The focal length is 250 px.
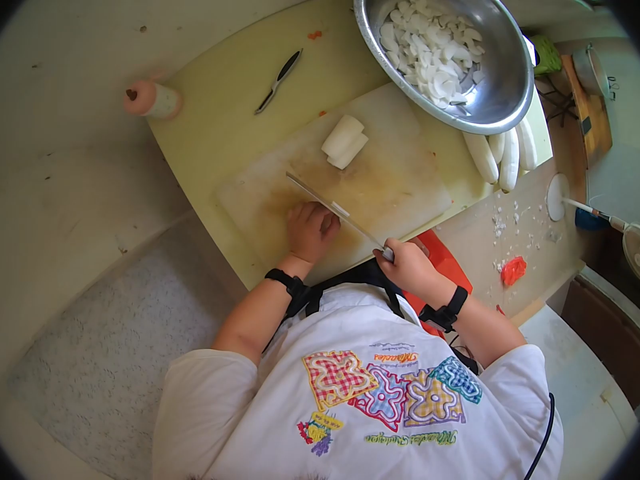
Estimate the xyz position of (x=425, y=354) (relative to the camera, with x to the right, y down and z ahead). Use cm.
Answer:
(13.1, 14.0, 25.8)

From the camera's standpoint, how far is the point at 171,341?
1.891 feet

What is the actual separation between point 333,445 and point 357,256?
0.428 meters

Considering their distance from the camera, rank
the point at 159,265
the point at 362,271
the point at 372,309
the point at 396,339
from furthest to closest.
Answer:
the point at 159,265, the point at 362,271, the point at 372,309, the point at 396,339

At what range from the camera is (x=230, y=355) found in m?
0.294

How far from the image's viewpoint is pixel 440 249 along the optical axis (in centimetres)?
98.5

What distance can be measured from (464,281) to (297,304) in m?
0.815

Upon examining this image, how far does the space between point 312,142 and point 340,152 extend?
0.218ft

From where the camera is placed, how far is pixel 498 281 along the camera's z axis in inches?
63.22

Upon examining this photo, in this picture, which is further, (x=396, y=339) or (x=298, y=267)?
(x=298, y=267)

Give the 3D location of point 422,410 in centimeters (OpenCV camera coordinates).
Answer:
(10.2, 16.6, 18.1)

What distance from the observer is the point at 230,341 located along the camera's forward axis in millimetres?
331

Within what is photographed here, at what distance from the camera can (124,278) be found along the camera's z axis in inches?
20.09

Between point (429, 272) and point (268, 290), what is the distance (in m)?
0.275

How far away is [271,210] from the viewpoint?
486 mm

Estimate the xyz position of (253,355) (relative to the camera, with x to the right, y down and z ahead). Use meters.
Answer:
(-0.103, 0.181, 0.345)

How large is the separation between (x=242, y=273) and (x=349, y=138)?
0.381 meters

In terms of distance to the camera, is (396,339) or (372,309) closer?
(396,339)

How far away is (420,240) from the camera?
101.9 centimetres

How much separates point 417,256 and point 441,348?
0.544 ft

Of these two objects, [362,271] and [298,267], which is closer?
[298,267]

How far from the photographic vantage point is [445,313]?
358 mm

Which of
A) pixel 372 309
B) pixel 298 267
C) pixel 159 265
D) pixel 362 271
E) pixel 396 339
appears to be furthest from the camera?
pixel 159 265
